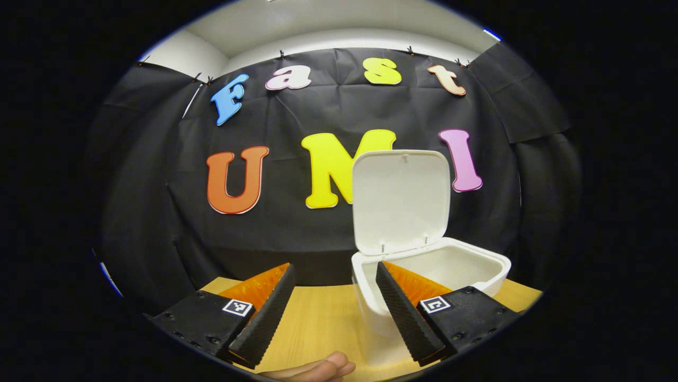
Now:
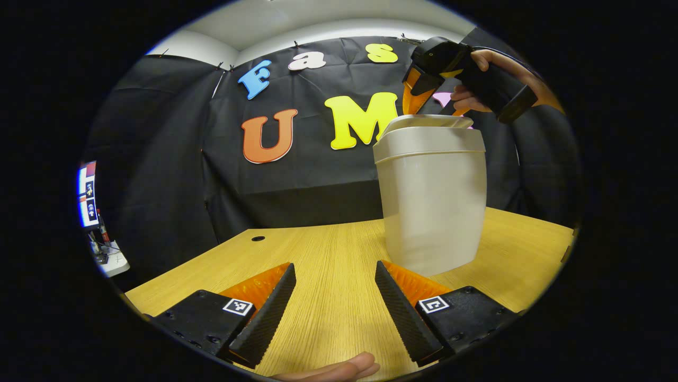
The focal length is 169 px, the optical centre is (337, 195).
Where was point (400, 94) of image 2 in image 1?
[399, 133]
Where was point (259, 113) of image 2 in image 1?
[226, 146]
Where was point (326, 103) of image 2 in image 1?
[304, 142]
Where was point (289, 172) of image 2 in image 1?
[256, 230]
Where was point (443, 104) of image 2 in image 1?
[450, 146]
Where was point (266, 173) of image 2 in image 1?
[232, 227]
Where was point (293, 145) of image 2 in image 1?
[262, 196]
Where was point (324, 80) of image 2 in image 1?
[305, 108]
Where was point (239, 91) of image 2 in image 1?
[211, 112]
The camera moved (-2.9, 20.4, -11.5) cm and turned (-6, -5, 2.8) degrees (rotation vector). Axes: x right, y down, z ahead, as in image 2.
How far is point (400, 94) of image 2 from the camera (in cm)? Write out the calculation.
In image 1: (399, 133)
Lens distortion: too large to triangulate
Depth by eye ≈ 64.1 cm
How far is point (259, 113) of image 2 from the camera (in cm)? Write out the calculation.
In image 1: (226, 146)
Lens distortion: too large to triangulate
Depth by eye ≈ 69.3 cm
